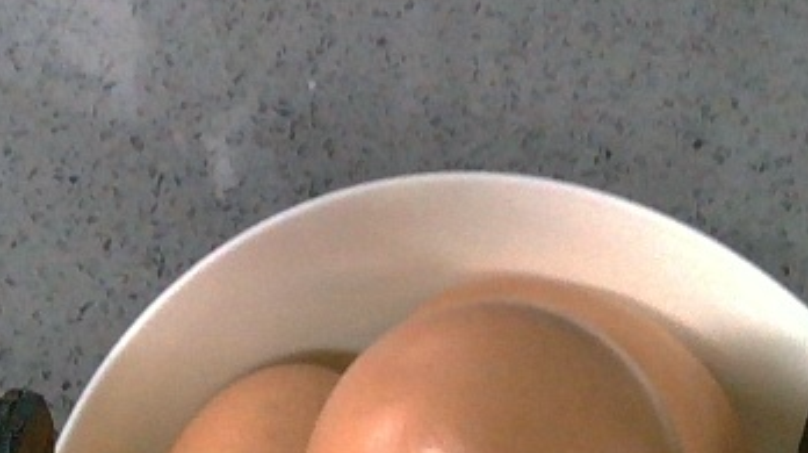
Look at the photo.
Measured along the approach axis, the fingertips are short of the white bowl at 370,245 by 0.047 m.
